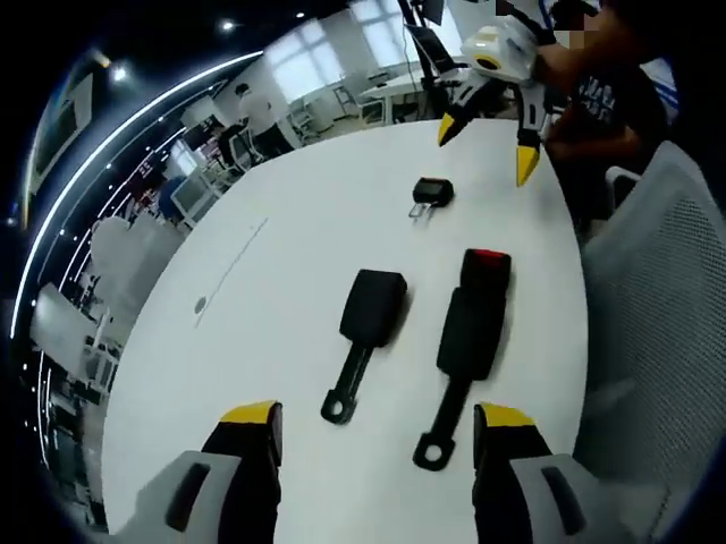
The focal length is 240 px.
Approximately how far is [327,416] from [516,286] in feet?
0.732

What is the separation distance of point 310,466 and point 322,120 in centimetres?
407.9

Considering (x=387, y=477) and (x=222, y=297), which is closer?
(x=387, y=477)

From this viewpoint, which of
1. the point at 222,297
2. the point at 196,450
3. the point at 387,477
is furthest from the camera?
the point at 222,297

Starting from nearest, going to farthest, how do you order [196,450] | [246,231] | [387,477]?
[387,477]
[196,450]
[246,231]

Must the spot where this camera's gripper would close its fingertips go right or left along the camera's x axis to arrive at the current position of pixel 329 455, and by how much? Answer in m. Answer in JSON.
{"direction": "left", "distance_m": 0.042}

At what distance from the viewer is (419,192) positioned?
314mm

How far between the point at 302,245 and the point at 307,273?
66 millimetres

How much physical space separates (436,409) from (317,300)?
0.182 meters

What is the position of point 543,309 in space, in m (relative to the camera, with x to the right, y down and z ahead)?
(0.164, 0.021, 0.187)

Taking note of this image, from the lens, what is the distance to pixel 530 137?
17.9cm

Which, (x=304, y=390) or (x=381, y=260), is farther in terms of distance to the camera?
(x=381, y=260)

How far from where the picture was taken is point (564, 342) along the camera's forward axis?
0.162m

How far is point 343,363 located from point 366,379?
0.031m

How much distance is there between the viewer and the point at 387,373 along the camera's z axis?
0.687 feet

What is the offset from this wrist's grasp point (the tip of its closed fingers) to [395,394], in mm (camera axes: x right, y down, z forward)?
(17, 36, 80)

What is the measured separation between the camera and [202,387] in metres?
0.267

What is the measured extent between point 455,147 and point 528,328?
0.377 metres

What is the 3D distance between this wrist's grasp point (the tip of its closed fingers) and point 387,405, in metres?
0.089

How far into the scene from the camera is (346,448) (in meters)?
0.179

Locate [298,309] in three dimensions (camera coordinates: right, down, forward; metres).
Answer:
(-0.091, 0.027, 0.287)

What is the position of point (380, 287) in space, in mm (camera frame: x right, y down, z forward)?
(8, 0, 233)

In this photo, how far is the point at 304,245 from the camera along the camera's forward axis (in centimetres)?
35.7

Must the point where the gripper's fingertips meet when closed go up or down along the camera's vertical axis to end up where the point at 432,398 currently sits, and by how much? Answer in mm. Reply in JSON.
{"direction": "down", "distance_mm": 35}

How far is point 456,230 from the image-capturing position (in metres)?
0.276

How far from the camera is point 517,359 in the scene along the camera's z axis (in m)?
0.174

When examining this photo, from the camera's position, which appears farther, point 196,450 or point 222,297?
point 222,297
